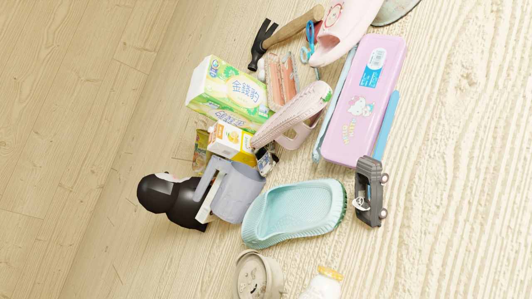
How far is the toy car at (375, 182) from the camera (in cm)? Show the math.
Edges: (372, 157), (370, 227)
Real span: about 9.0 cm
Span in pixels = sqrt((372 - 370)^2 + (227 - 157)^2) = 70 px
Focal length: about 380 px
Depth = focal length * real span / span in pixels = 380 * 9.0 / 70 = 48.9 cm
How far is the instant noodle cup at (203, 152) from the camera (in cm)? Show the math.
Edges: (206, 130), (200, 175)
Real span: about 11.9 cm
Span in pixels = sqrt((206 - 200)^2 + (175 - 130)^2) = 45 px
Depth = focal length * real span / span in pixels = 380 * 11.9 / 45 = 100.5 cm
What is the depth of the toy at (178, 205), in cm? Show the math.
Edges: (136, 191), (209, 191)
Real span: about 17.8 cm
Span in pixels = 209 - 136 = 73 px
Depth = focal length * real span / span in pixels = 380 * 17.8 / 73 = 92.7 cm
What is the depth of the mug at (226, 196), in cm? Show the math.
Edges: (244, 163), (214, 214)
Real span: about 12.1 cm
Span in pixels = sqrt((244 - 214)^2 + (214 - 163)^2) = 59 px
Depth = focal length * real span / span in pixels = 380 * 12.1 / 59 = 77.9 cm
